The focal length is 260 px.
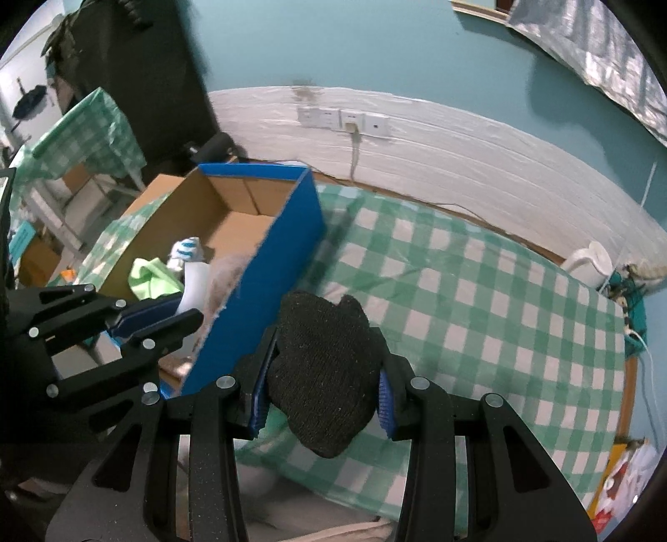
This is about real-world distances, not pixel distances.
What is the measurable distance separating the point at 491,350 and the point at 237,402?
0.332 meters

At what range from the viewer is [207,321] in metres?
0.241

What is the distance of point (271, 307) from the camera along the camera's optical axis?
0.979 feet

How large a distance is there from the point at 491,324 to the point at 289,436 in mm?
295

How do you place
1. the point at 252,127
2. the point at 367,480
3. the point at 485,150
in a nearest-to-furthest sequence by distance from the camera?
1. the point at 367,480
2. the point at 485,150
3. the point at 252,127

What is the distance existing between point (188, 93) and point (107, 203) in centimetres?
104.7

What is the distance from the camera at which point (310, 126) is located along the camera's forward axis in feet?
2.762

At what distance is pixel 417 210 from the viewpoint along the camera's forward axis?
0.380 meters

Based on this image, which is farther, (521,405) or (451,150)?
(451,150)

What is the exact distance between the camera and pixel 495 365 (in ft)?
0.877

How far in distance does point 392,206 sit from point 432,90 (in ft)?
1.482

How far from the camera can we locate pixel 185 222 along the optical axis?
39.3 cm

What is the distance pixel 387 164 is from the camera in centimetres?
82.2

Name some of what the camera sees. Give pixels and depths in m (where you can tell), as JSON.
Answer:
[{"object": "white kettle", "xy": [590, 261]}, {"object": "green checked counter", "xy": [480, 317], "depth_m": 0.302}]

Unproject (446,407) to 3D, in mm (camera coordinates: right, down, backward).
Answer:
(38, 42, -63)

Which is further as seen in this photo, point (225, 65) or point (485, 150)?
point (225, 65)

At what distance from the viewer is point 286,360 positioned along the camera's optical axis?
8.9 cm

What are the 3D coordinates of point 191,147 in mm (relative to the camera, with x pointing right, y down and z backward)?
(-587, -551, -954)
